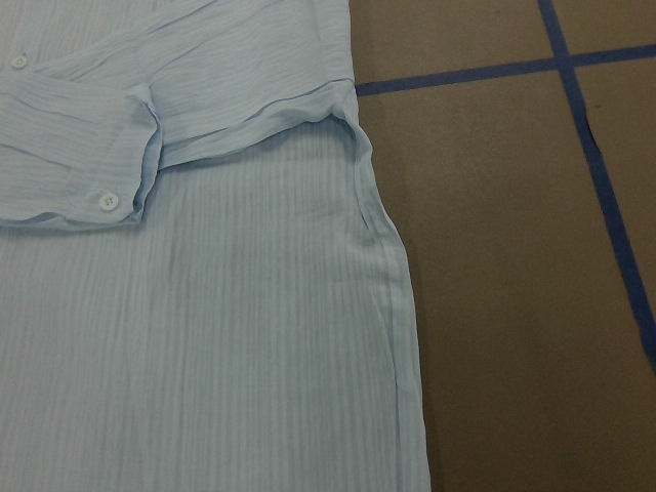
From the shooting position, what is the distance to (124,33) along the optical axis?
375mm

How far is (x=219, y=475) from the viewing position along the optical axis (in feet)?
0.814

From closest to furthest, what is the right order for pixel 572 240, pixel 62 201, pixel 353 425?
pixel 353 425 < pixel 572 240 < pixel 62 201

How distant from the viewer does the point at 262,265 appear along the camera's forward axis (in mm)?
287

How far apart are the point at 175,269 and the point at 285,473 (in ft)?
0.441

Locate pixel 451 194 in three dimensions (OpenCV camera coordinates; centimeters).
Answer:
(7.5, -3.1, 29.2)

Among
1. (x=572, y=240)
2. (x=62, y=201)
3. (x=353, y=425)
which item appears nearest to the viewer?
(x=353, y=425)

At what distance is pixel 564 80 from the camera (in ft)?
1.024

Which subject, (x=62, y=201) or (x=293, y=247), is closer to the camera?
(x=293, y=247)

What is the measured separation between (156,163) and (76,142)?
7.0 centimetres

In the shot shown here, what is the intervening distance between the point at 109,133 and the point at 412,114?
0.210m

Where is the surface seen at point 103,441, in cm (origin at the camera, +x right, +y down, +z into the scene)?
(-12.5, 10.9, 26.1)

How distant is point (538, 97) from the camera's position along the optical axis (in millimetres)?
310

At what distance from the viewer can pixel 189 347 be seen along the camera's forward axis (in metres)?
0.275

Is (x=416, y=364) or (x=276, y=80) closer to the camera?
(x=416, y=364)

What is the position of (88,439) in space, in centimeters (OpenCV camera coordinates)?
(-13.4, 10.8, 26.2)

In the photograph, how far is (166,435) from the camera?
0.258 metres

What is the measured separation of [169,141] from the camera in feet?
1.063

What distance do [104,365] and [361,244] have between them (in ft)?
0.546

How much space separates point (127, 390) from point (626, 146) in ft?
1.084

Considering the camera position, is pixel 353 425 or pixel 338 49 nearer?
pixel 353 425

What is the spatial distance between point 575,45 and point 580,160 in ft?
0.296

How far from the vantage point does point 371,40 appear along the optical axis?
34.6cm
